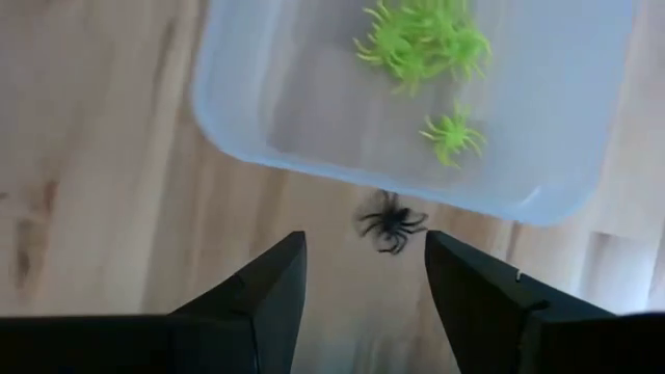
Q1. Along the gripper's pointing direction, how far is the fingertip plane from the small black spider decoration (mm)? Use a full sentence.
A1. In the gripper's forward direction, the gap from the tips to the small black spider decoration measures 57mm.

Q2. In this wrist-cam shot, is the small black spider decoration on the left or the right side of the fingers? Use a full sentence.
A2. To reach the small black spider decoration, the hand has to go right.

